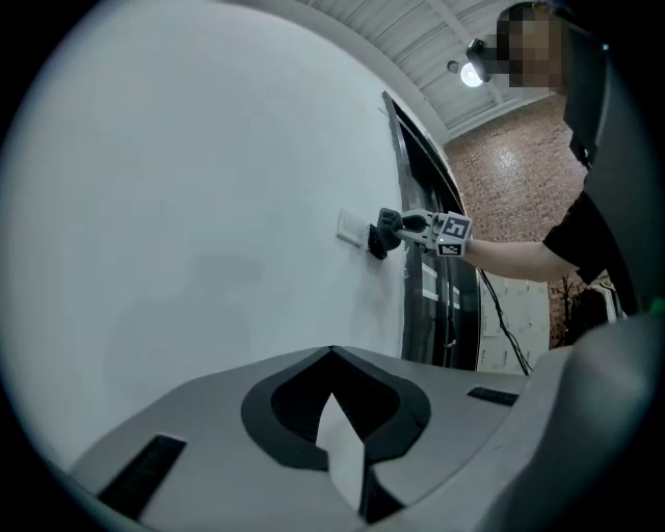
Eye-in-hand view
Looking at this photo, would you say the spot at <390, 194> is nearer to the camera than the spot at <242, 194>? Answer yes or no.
No

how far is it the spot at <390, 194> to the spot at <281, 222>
45.7 cm

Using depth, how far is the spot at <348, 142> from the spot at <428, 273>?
99.6 cm

